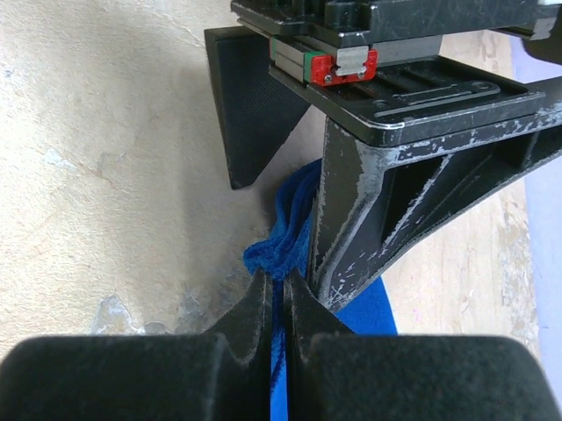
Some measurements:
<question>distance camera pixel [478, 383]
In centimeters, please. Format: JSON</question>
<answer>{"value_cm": 3.1}</answer>
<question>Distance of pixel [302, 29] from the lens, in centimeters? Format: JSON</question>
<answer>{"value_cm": 10.5}</answer>
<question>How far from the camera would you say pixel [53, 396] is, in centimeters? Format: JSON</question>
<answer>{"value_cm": 3.1}</answer>
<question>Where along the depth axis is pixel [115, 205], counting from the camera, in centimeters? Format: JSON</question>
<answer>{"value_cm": 17.6}</answer>
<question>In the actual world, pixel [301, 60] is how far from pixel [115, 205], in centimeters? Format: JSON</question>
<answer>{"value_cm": 11.7}</answer>
